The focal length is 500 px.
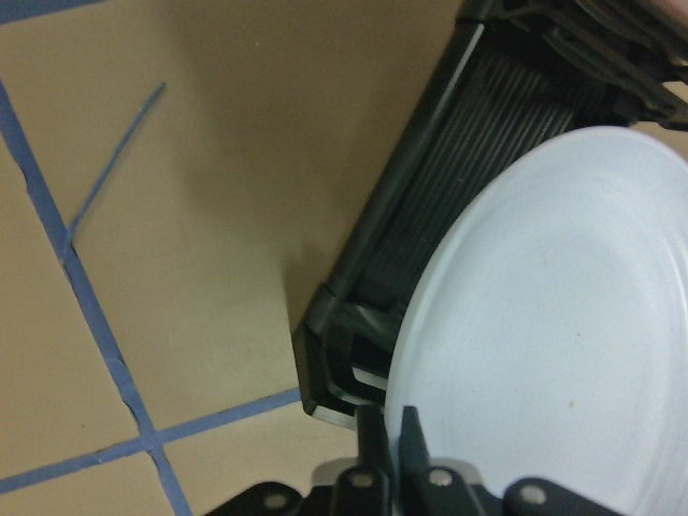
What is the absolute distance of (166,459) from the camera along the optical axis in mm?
308

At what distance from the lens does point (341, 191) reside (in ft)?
0.933

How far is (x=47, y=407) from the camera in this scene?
28.5 cm

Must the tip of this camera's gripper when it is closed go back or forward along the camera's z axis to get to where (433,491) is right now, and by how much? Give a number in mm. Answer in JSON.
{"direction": "back", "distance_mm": 51}

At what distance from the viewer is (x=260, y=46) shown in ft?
0.855

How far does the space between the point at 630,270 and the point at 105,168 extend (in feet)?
0.856

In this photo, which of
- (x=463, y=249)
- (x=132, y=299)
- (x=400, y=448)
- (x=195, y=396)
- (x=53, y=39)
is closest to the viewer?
(x=400, y=448)

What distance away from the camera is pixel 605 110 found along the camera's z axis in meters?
0.253

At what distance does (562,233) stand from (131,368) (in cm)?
24.2

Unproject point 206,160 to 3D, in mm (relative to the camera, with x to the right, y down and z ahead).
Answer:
(-75, -54, 268)

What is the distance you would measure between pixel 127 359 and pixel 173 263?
6.3 centimetres

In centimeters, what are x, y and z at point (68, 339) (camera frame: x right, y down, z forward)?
(-15.5, 4.4, 27.7)

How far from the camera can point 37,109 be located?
24.7 centimetres

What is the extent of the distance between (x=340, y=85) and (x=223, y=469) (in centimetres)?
24.5

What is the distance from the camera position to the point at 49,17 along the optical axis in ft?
0.783

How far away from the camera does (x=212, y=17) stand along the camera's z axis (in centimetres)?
25.2

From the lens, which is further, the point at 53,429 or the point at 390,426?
the point at 53,429

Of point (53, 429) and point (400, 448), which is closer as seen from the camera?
point (400, 448)

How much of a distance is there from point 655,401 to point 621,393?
0.92 inches

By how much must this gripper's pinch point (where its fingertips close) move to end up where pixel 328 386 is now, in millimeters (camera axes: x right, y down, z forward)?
(-22, 5, 87)

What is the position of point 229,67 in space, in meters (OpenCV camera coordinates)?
(-0.061, -0.101, 0.260)

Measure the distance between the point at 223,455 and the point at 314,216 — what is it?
162 mm

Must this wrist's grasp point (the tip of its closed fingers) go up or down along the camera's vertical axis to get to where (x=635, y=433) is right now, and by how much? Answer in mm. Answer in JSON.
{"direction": "down", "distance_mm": 23}

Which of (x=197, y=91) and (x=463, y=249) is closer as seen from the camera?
(x=463, y=249)

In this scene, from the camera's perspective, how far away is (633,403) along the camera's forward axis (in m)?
0.228

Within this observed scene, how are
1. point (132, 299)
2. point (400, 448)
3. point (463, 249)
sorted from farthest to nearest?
point (132, 299) > point (463, 249) > point (400, 448)

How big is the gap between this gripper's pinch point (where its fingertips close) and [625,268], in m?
0.140
